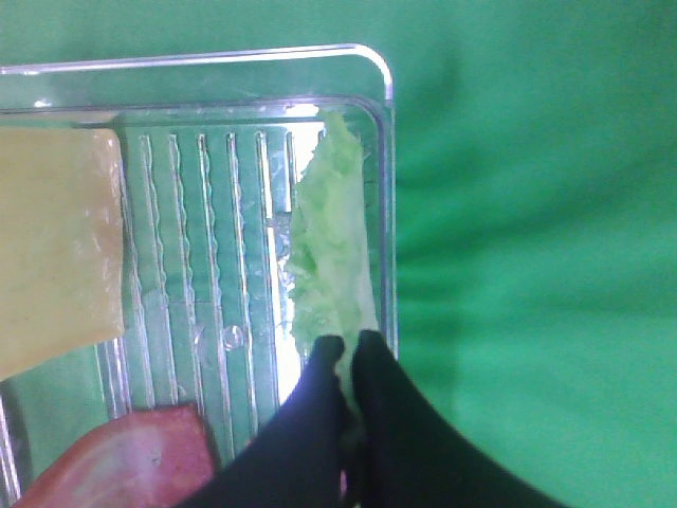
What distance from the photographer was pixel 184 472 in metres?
0.213

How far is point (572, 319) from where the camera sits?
0.176 meters

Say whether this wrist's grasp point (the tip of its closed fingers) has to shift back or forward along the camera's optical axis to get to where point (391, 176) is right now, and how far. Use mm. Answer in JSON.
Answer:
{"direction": "forward", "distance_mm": 58}

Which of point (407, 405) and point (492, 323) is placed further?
point (492, 323)

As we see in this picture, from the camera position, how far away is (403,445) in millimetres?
74

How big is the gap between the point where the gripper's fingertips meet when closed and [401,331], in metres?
0.073

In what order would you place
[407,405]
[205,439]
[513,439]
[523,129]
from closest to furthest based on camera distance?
1. [407,405]
2. [523,129]
3. [513,439]
4. [205,439]

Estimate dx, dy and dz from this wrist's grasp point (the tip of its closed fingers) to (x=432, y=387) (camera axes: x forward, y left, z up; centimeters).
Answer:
(7.1, -3.4, -2.4)

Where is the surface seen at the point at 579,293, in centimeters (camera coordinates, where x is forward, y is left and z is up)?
(17.3, -7.8, -1.9)

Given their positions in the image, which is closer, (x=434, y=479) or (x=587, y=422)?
(x=434, y=479)

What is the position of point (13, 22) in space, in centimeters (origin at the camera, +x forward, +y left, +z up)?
(19.6, 12.0, 7.8)

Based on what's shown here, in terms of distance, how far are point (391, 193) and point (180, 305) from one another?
0.092m

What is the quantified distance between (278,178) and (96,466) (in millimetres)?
134

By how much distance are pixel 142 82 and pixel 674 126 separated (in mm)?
174

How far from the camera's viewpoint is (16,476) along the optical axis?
9.43 inches

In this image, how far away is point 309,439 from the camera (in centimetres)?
7.7

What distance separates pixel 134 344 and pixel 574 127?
17.8 cm

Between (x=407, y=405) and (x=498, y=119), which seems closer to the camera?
(x=407, y=405)

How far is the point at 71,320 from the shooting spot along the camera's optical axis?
188 mm

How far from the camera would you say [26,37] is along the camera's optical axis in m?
0.196

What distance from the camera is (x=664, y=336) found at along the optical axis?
0.170 meters

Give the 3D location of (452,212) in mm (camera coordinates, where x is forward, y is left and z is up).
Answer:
(177, -38, 7)

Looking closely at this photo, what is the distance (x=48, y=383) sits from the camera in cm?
22.6

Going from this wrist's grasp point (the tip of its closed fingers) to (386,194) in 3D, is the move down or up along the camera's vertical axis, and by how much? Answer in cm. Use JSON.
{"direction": "up", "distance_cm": 4.5}

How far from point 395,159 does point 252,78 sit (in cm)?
5.6

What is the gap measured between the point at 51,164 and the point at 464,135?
136 millimetres

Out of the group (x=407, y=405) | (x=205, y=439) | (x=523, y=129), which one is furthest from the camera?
(x=205, y=439)
